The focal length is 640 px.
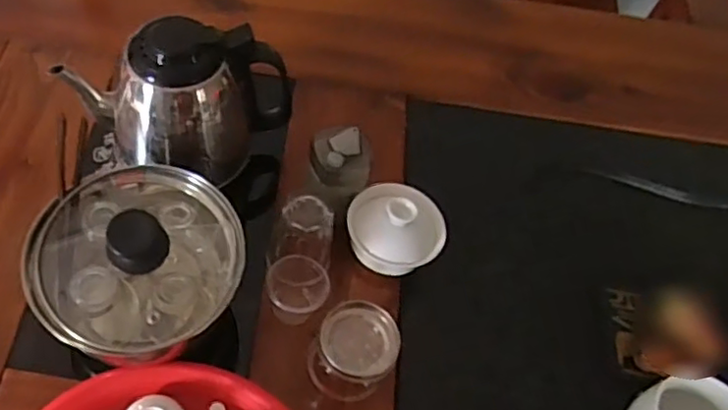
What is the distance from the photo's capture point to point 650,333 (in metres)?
0.619

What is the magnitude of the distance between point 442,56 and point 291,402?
44.5 centimetres

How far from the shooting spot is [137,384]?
0.478 m

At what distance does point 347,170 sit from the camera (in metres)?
0.575

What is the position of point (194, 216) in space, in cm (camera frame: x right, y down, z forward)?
(-13.8, 1.0, 50.7)

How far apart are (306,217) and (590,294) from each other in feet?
0.909

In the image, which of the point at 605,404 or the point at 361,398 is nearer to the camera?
the point at 361,398

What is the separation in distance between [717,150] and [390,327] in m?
0.491

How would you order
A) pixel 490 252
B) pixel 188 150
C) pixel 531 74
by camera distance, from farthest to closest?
pixel 531 74 → pixel 490 252 → pixel 188 150

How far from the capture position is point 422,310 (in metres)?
0.585

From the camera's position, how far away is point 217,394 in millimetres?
490

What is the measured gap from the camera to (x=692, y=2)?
103.1 cm

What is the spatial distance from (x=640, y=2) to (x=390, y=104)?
0.898 meters

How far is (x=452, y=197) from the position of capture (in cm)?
64.4

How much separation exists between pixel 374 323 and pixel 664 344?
0.901 feet

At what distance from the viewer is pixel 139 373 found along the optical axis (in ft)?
1.583

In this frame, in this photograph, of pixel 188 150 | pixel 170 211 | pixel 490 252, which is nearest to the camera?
pixel 170 211

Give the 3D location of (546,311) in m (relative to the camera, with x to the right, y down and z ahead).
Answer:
(0.160, 0.096, 0.601)

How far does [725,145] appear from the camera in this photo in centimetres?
78.9

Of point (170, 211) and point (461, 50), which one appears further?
point (461, 50)

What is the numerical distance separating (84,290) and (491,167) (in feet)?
1.324

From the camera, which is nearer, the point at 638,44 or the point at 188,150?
the point at 188,150

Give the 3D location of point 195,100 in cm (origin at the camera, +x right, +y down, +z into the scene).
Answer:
(-14.5, -8.9, 53.8)
